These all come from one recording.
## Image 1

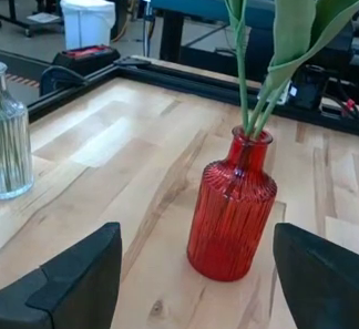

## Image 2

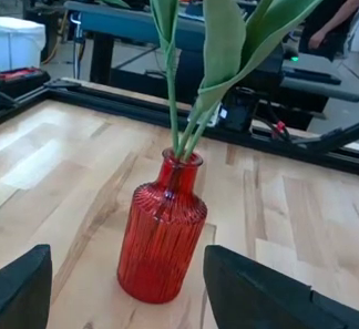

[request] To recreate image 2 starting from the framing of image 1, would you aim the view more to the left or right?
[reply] right
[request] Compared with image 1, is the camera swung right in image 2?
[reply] yes
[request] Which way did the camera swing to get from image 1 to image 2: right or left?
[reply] right
